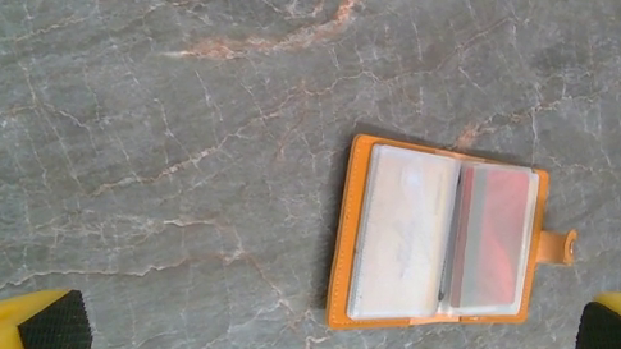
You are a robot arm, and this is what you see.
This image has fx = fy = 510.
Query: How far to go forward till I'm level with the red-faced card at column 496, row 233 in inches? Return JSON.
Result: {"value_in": 7.4}
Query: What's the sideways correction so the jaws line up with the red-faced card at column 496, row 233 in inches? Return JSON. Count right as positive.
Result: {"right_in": 4.0}
